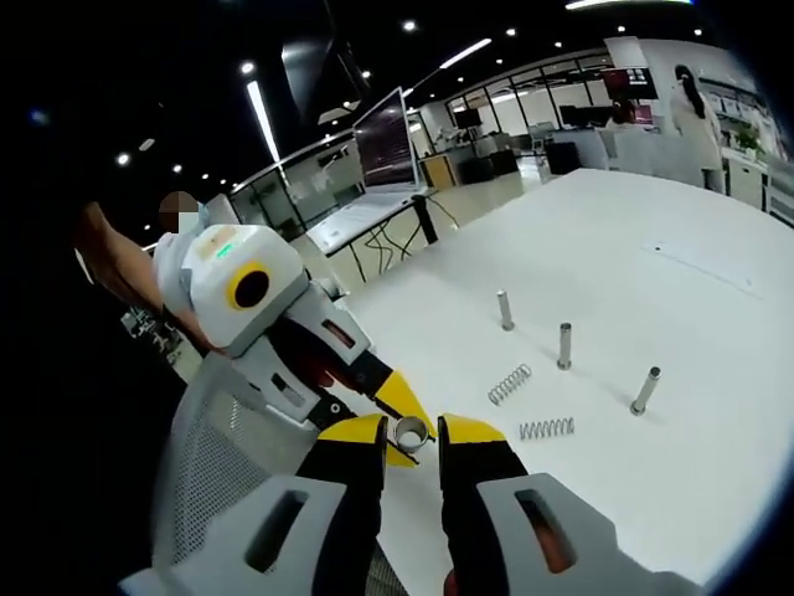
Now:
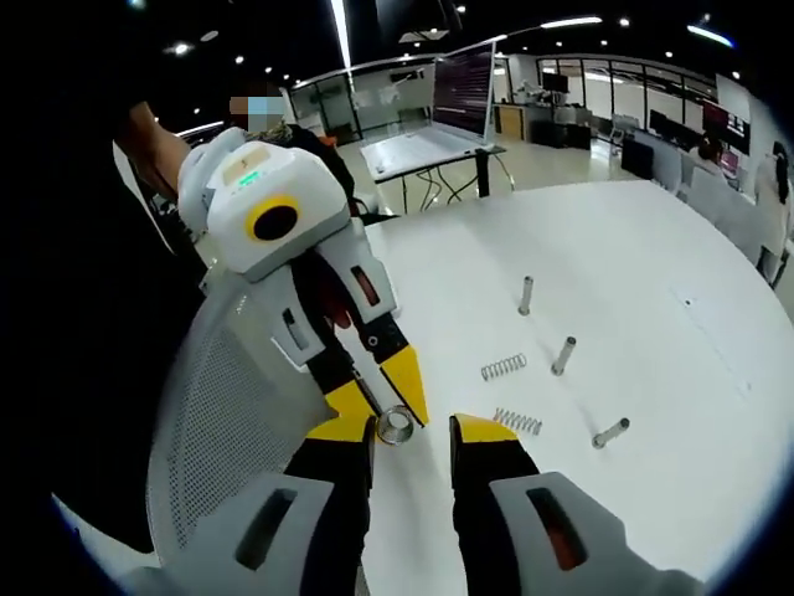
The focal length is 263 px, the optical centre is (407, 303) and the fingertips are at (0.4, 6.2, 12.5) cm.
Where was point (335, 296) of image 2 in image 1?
[315, 352]
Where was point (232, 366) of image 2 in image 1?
[224, 458]
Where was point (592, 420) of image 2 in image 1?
[621, 391]
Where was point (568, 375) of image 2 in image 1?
[578, 364]
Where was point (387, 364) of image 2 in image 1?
[381, 393]
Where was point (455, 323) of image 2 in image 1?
[444, 362]
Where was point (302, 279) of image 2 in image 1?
[281, 346]
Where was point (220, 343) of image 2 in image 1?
[207, 434]
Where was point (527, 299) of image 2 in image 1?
[508, 314]
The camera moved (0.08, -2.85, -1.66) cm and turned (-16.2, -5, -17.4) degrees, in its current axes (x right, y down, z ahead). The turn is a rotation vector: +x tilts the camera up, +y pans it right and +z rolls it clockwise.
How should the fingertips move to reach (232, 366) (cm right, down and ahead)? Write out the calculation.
Match in image 1: (224, 458)
Lens distortion: too large to triangulate
Estimated depth ≈ 23.9 cm
Right of the camera ≈ -19.4 cm
Down from the camera ≈ 7.0 cm
From the fingertips = (right, down, depth) − fingertips = (-19.4, 7.0, 23.9) − (0.4, 6.2, 12.5) = (-19.8, 0.8, 11.4) cm
Between the fingers? no
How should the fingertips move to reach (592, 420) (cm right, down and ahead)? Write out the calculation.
Match in image 1: (621, 391)
Lens distortion: too large to triangulate
Estimated depth ≈ 21.1 cm
Right of the camera ≈ 19.9 cm
Down from the camera ≈ 12.6 cm
From the fingertips = (right, down, depth) − fingertips = (19.9, 12.6, 21.1) − (0.4, 6.2, 12.5) = (19.5, 6.4, 8.6) cm
Between the fingers? no
